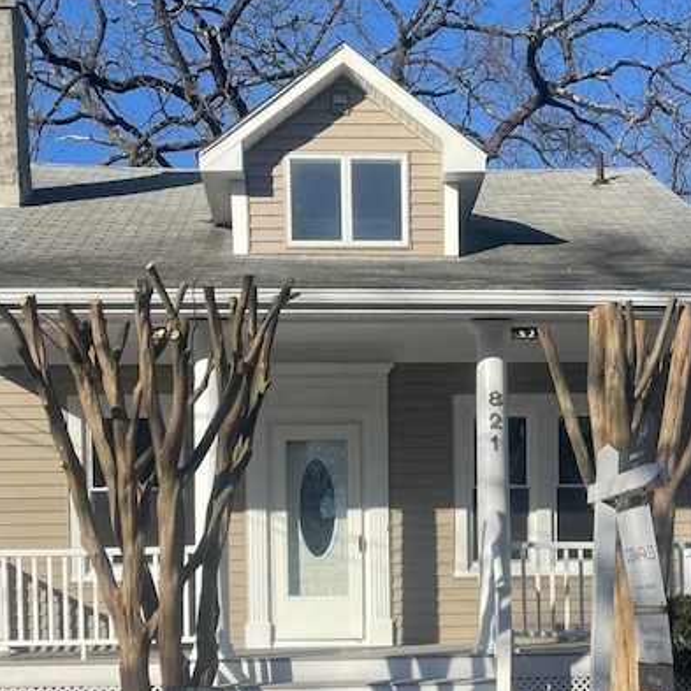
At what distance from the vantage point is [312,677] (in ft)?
32.6

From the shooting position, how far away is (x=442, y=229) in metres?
11.4

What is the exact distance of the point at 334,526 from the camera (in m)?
11.9

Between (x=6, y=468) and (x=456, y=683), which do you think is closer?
(x=456, y=683)

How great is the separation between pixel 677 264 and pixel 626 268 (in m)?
0.55

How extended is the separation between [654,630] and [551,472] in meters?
6.59

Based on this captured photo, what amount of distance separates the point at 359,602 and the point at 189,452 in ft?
13.0

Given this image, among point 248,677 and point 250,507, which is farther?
point 250,507

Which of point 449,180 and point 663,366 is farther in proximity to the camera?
point 449,180

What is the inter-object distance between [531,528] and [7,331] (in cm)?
519

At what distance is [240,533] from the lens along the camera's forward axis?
1190 centimetres

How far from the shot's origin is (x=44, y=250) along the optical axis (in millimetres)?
11276

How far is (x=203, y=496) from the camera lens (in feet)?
32.8

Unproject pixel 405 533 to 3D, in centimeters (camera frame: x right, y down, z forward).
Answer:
(56, 175, 1206)

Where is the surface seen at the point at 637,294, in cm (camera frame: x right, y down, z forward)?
(225, -39, 1001)

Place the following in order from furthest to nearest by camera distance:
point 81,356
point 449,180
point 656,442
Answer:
point 449,180 → point 656,442 → point 81,356

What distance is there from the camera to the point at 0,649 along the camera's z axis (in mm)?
10447

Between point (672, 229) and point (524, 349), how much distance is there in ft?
6.22

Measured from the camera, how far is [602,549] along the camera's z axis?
19.5 ft

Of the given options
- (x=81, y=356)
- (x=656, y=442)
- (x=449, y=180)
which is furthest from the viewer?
(x=449, y=180)

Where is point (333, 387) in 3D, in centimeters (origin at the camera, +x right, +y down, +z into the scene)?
(-11, 39, 1194)

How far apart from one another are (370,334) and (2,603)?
372 centimetres

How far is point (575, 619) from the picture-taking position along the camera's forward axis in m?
11.9
